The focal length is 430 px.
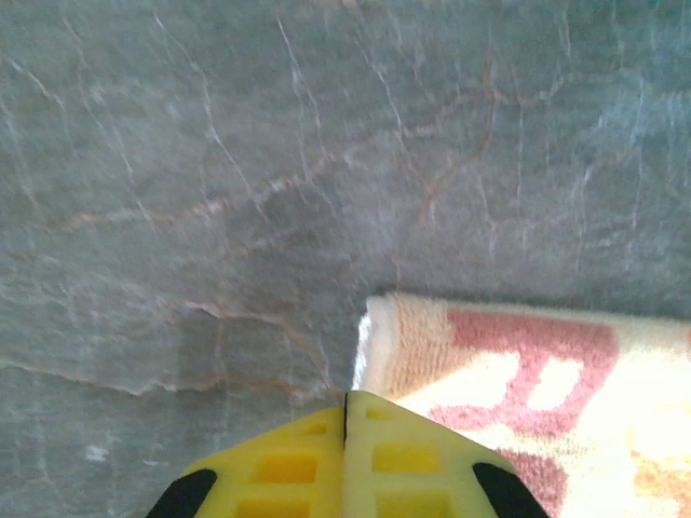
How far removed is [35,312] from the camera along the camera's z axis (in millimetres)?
100

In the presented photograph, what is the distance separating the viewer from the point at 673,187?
0.119 meters

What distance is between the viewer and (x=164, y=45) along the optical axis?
9.9 cm

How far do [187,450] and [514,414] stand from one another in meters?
0.086

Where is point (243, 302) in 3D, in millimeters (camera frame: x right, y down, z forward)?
(-24, 11, 106)

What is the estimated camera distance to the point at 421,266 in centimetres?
11.2

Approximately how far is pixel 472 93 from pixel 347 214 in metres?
0.045

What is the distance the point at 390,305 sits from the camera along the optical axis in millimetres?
110

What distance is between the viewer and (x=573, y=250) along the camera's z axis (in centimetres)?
11.7

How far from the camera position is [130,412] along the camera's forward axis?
10.5 cm

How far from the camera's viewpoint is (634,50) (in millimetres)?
114

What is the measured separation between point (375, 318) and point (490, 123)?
0.059 meters

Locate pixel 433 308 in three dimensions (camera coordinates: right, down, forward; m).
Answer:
(0.024, 0.012, 0.110)

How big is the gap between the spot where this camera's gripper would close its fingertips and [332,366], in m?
0.019

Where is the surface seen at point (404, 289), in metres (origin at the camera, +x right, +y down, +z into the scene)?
(0.017, 0.008, 0.112)

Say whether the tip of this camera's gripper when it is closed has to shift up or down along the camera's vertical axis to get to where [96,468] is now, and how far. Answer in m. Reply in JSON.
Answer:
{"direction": "down", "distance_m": 0.018}

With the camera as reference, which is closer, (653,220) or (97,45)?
(97,45)

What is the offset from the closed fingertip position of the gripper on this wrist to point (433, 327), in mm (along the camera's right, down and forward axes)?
(23, -18, 15)

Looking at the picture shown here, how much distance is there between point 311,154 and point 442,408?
73 mm

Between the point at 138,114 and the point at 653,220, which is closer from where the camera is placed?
the point at 138,114

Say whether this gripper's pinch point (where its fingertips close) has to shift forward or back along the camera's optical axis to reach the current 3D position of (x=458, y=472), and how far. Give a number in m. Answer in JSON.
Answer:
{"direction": "back", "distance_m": 0.032}

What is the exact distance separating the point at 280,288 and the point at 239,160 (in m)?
0.033

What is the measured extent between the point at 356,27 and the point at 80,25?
6.4 cm

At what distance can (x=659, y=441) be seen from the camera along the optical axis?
118 millimetres
